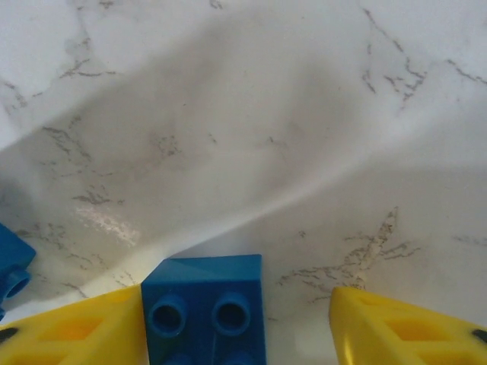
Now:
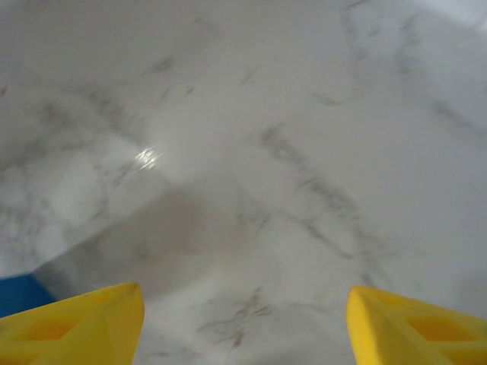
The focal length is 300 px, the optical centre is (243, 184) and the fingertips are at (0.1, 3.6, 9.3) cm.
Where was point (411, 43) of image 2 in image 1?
out of view
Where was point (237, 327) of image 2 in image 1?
[352, 277]
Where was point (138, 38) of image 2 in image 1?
out of view
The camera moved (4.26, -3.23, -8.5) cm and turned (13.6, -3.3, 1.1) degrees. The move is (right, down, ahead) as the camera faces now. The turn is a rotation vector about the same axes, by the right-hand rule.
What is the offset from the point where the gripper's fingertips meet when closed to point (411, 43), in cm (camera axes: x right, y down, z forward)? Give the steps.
Same point in image 1: out of view, so can't triangulate
Estimated depth ≈ 17.3 cm
Right of the camera ≈ 9.8 cm
Down from the camera ≈ -8.3 cm
From the fingertips = (right, down, depth) − fingertips = (9.8, -8.3, 17.3) − (0.1, 3.6, 9.3) = (9.7, -11.9, 8.0) cm
Between the fingers? no
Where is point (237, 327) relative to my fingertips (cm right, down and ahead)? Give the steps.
Same point in image 1: (352, 277)
Lens distortion: small
Without the rotation = (352, 277) rotated by (-13.6, 3.3, -1.1) degrees = (389, 364)
Disparity in x = 389 − 237 = 152 px
Pixels from centre = 389 − 243 = 146 px
Depth = (focal length × move right − pixels from centre × move ahead) / disparity = (300 × 4.26 − 146 × (-8.5)) / 152 = (1278 − (-1241)) / 152 = 2519 / 152 = 16.6 cm
Right of the camera = (x − centre x) × depth / focal length = (237 − 243) × 16.6 / 300 = -0.3 cm
Down from the camera = (y − centre y) × depth / focal length = (327 − 184) × 16.6 / 300 = 7.9 cm
From the fingertips = (right, down, depth) − fingertips = (-0.3, 7.9, 16.6) − (0.1, 3.6, 9.3) = (-0.4, 4.3, 7.3) cm
Between the fingers? no
